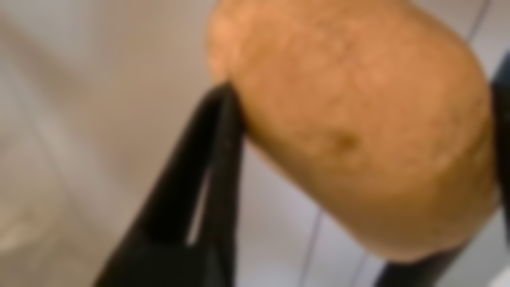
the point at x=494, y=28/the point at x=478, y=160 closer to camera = point at x=478, y=160
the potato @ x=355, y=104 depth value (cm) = 9.9
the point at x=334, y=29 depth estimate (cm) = 10.6
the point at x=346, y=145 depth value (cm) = 10.1
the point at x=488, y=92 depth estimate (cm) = 10.3
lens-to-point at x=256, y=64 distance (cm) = 11.2
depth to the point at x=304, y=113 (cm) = 10.4
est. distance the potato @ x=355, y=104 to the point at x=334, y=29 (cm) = 1.8
